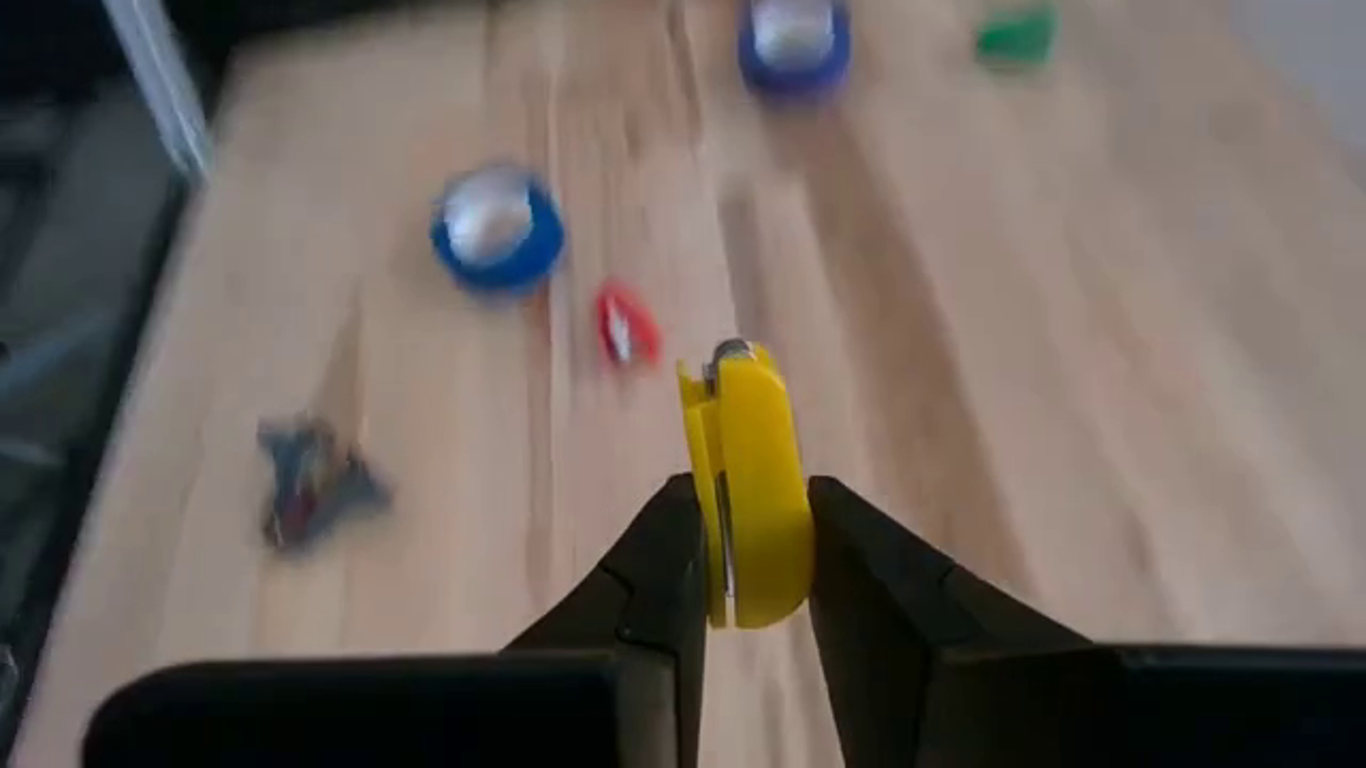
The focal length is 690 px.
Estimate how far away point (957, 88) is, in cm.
35.8
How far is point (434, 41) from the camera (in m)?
0.459
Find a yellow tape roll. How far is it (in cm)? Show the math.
Position in the image: (745, 481)
Opposite edges: (731, 340), (767, 625)
Span in pixels = √((767 − 731)² + (625 − 340)²) = 287 px
Real span ≈ 4.0 cm
Depth = focal length × real span ÷ span in pixels = 690 × 4.0 ÷ 287 = 9.6 cm
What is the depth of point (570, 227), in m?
0.357
